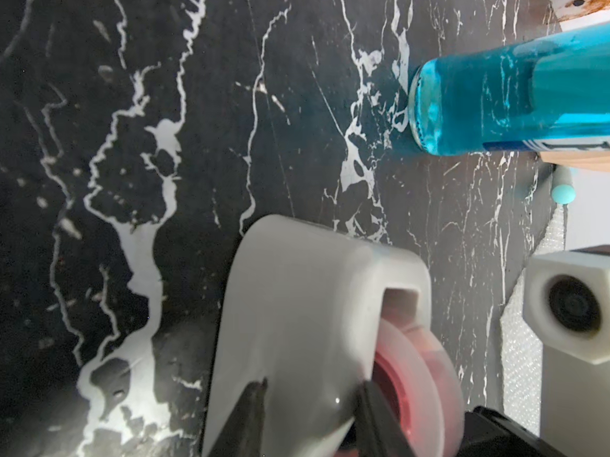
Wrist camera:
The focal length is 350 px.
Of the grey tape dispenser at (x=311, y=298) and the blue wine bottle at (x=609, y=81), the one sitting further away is the blue wine bottle.
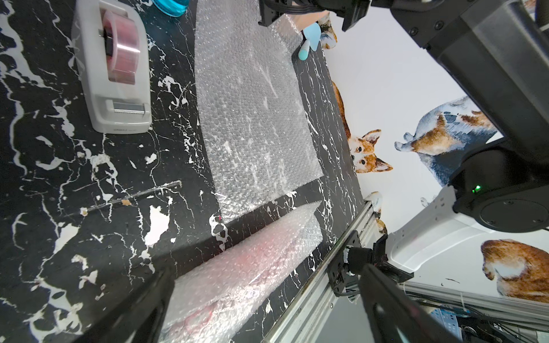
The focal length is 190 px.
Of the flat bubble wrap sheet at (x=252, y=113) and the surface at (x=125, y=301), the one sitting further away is the flat bubble wrap sheet at (x=252, y=113).
